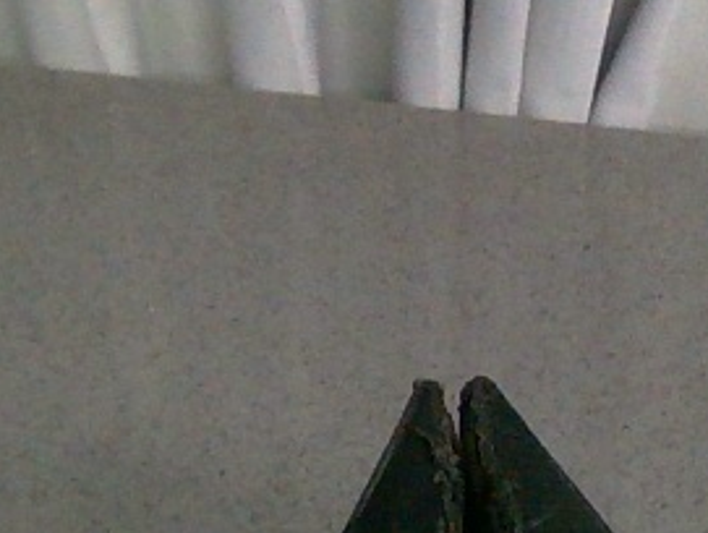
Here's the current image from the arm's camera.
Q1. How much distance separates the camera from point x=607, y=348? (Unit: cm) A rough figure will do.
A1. 45 centimetres.

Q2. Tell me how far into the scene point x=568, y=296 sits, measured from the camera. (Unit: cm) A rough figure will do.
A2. 47 centimetres.

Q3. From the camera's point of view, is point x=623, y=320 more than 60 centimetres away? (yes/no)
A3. No.

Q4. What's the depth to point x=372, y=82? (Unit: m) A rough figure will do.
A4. 0.63 metres.

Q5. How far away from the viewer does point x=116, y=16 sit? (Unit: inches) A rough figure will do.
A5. 25 inches.

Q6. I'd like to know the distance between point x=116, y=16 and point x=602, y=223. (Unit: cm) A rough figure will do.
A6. 33 centimetres.

